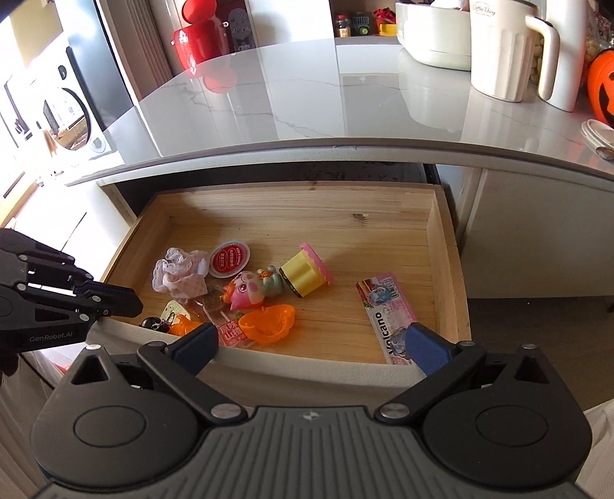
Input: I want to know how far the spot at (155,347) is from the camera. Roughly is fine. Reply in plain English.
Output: 82 mm or so.
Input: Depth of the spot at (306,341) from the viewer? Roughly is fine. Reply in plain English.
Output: The depth is 283 mm.
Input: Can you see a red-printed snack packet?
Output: Yes.
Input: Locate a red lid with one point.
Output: (229,260)
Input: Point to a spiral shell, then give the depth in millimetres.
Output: This image doesn't seem to have a spiral shell in it.
